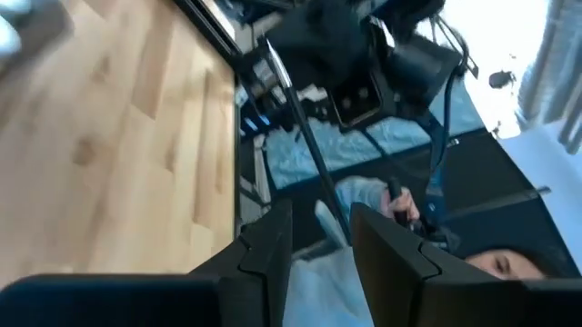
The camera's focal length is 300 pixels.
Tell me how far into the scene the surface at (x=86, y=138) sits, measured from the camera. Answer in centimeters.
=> 30.3
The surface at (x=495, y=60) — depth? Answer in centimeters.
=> 324.5
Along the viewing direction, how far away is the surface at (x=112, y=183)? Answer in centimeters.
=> 31.1
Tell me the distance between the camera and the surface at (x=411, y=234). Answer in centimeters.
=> 7.6
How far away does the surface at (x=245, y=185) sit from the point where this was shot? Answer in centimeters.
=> 223.2
